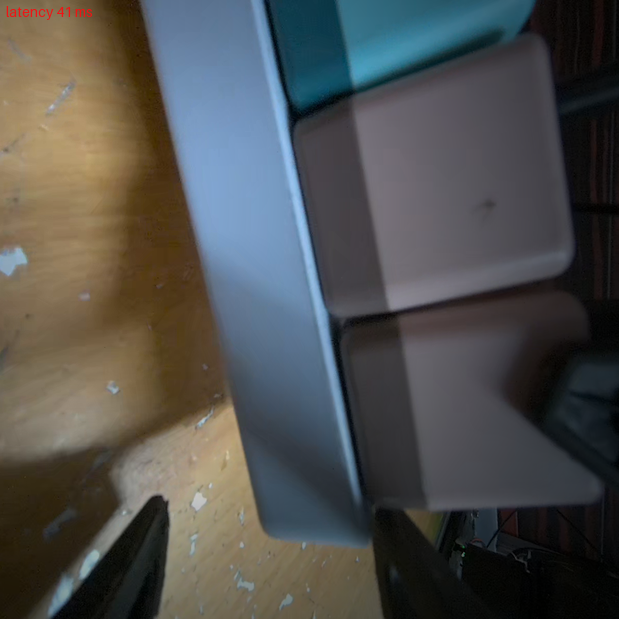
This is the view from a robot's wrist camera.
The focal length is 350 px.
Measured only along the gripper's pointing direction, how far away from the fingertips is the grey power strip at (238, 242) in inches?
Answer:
About 0.4 in.
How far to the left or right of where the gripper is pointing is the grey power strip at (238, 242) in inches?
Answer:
About 0.2 in left.
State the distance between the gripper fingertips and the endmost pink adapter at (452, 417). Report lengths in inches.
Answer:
2.2 in away.
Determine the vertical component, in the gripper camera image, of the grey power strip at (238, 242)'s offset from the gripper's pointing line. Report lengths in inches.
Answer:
2.7 in up in the tool frame.
